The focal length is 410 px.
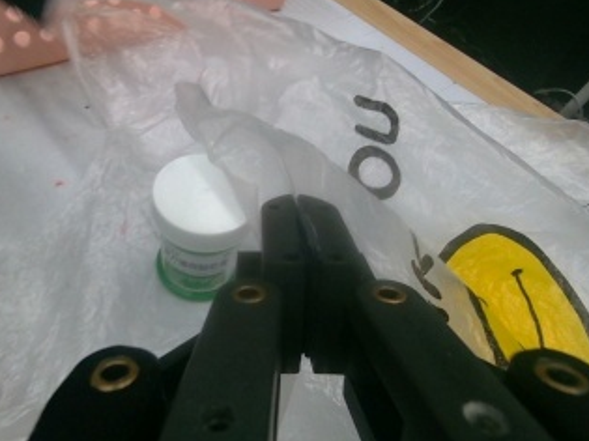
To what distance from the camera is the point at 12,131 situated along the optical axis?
0.699ft

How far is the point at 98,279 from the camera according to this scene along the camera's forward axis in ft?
0.575

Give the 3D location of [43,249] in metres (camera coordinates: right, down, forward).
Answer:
(-0.115, 0.013, 0.177)

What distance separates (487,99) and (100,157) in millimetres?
331

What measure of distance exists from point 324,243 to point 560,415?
48 millimetres

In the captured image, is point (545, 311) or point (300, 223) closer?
point (300, 223)

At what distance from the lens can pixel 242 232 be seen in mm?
147

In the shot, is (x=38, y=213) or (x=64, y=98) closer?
(x=38, y=213)

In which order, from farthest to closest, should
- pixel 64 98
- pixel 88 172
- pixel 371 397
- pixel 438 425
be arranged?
pixel 64 98, pixel 88 172, pixel 371 397, pixel 438 425

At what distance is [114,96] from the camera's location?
0.249 metres

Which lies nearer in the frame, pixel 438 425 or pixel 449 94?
pixel 438 425

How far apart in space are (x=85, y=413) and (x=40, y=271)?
15.0 cm

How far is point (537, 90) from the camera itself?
5.000 feet

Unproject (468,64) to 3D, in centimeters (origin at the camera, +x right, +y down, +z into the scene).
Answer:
(17.4, -15.7, 42.1)

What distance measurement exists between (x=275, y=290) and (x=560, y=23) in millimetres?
1739

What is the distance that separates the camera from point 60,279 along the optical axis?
0.561 ft

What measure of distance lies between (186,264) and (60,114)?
0.143 meters

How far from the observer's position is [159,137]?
0.236 meters

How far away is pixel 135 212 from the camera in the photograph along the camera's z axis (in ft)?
0.661

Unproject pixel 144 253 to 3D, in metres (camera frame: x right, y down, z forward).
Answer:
(-0.072, 0.016, 0.189)

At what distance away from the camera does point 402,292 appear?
2.95 inches

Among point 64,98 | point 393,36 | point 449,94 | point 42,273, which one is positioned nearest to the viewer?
point 42,273

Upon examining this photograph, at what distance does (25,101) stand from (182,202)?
6.24 inches
